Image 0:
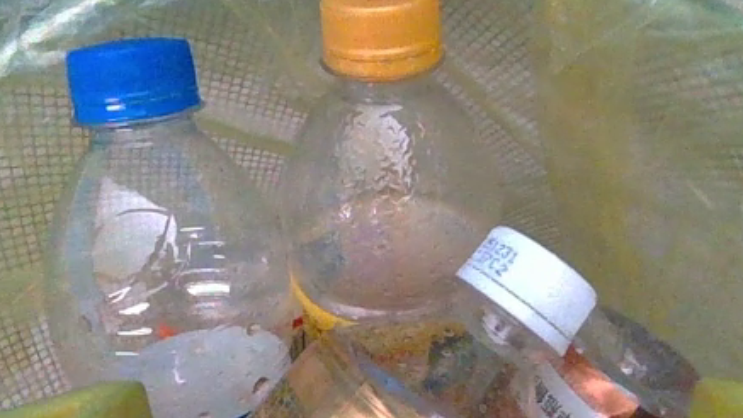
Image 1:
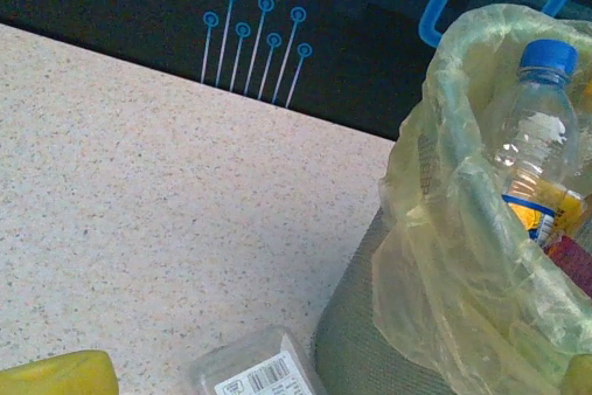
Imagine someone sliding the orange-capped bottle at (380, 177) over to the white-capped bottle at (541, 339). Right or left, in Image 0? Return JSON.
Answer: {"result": "right"}
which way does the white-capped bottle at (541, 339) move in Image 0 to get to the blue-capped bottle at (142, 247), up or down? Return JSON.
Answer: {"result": "up"}
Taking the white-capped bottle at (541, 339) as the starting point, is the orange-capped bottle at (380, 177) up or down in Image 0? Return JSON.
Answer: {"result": "up"}
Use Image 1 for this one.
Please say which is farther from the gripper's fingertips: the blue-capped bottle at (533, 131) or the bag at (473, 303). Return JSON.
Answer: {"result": "blue-capped bottle"}
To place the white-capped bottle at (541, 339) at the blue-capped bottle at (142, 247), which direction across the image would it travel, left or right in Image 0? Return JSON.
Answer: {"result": "left"}
